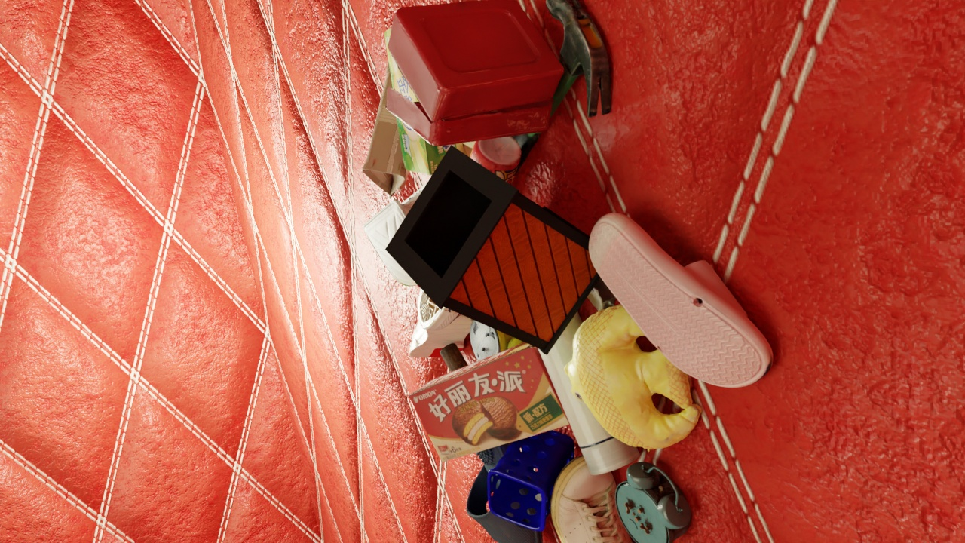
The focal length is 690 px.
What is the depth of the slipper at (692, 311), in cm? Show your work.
Edge pixels: (609, 213), (745, 386)
Physical span across the view ≈ 21.8 cm
Apparent span = √((745 - 609)² + (386 - 213)²) = 220 px
Distance from the camera = focal length · physical span / apparent span = 690 · 21.8 / 220 = 68.4 cm
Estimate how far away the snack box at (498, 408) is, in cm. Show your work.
Edge pixels: (425, 431), (550, 382)
Physical span across the view ≈ 18.8 cm
Apparent span = √((550 - 425)² + (431 - 382)²) = 134 px
Distance from the camera = focal length · physical span / apparent span = 690 · 18.8 / 134 = 96.8 cm
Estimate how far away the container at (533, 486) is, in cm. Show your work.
Edge pixels: (550, 431), (512, 523)
Physical span across the view ≈ 13.9 cm
Apparent span = √((550 - 512)² + (523 - 431)²) = 100 px
Distance from the camera = focal length · physical span / apparent span = 690 · 13.9 / 100 = 95.9 cm
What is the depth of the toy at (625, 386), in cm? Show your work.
Edge pixels: (579, 326), (685, 438)
Physical span across the view ≈ 17.3 cm
Apparent span = √((685 - 579)² + (438 - 326)²) = 154 px
Distance from the camera = focal length · physical span / apparent span = 690 · 17.3 / 154 = 77.5 cm
